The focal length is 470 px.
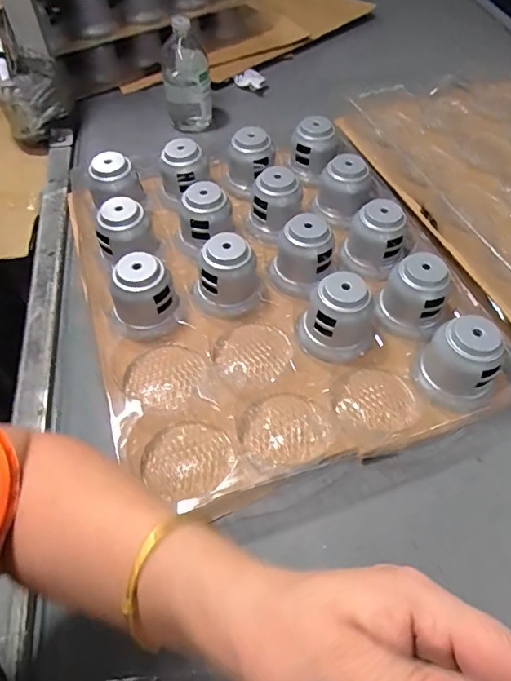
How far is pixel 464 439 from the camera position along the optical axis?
0.508 m

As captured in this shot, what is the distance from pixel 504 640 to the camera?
0.148 meters

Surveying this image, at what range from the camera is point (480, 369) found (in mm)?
481

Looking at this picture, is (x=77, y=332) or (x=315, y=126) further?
(x=315, y=126)

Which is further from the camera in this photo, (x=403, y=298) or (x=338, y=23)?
(x=338, y=23)

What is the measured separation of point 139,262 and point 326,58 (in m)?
0.795

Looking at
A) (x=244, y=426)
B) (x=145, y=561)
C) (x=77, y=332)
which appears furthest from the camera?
(x=77, y=332)

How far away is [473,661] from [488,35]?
4.293 feet

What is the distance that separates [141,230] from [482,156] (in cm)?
53.2

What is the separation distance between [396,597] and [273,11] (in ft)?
4.027

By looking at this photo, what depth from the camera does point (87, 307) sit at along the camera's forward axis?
59.9 centimetres

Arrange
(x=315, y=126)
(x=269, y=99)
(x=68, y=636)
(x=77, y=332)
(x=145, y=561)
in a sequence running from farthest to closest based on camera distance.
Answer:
(x=269, y=99), (x=315, y=126), (x=77, y=332), (x=68, y=636), (x=145, y=561)

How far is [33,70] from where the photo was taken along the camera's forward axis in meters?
0.716

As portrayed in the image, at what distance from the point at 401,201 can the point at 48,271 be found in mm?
510

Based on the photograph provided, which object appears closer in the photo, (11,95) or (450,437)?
(450,437)

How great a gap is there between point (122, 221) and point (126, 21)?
22.07 inches

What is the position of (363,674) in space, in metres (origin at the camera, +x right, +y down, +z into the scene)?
(0.032, 0.098, 0.142)

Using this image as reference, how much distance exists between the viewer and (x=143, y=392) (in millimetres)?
534

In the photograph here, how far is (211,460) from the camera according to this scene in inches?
18.95

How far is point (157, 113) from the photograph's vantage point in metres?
0.863

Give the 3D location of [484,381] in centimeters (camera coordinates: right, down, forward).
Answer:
(24.1, 4.3, 49.1)

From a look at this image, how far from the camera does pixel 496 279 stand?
0.586 metres

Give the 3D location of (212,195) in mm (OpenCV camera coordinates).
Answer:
(-57, -193, 610)
